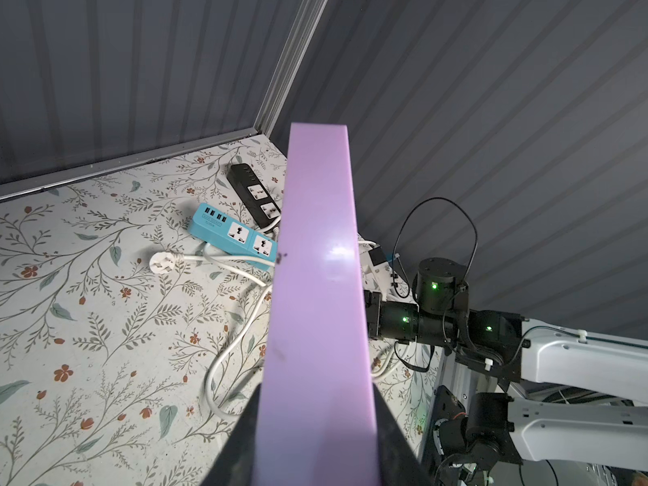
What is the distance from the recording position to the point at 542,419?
0.394 metres

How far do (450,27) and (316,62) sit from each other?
0.953ft

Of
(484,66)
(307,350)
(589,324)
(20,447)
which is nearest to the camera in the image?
(307,350)

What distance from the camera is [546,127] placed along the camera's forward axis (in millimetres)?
506

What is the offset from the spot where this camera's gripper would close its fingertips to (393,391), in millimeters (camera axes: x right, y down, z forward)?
(134, 215, 433)

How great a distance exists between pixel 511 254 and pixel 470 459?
0.391m

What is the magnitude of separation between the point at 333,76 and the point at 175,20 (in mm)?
351

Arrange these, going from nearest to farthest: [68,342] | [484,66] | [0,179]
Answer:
[68,342], [0,179], [484,66]

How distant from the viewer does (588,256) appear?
554 mm

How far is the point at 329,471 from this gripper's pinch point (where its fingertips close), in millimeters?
32

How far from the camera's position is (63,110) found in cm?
37.6

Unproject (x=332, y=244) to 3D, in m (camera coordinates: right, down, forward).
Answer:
(0.003, 0.001, 0.099)

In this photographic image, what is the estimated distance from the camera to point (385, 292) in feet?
2.191

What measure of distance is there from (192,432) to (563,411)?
50.3 cm

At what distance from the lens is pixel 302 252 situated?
0.097m

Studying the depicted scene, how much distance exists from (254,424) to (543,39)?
0.654 m

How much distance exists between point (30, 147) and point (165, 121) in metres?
0.208

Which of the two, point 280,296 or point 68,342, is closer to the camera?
point 280,296

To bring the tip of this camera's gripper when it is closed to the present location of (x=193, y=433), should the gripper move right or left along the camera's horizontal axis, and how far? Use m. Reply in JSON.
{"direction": "left", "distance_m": 0.160}

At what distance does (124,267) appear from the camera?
390 mm

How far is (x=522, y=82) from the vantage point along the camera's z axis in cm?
49.6

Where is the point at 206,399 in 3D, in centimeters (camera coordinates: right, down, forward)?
(-15.8, 19.5, 35.8)

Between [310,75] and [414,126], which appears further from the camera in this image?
[310,75]

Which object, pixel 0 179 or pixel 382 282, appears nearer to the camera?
pixel 0 179

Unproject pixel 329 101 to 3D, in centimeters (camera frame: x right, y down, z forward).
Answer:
(1.2, -32.9, 67.9)

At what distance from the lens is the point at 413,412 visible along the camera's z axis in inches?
20.73

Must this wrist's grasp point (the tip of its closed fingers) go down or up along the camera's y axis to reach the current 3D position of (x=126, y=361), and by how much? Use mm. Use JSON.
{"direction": "down", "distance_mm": 90}
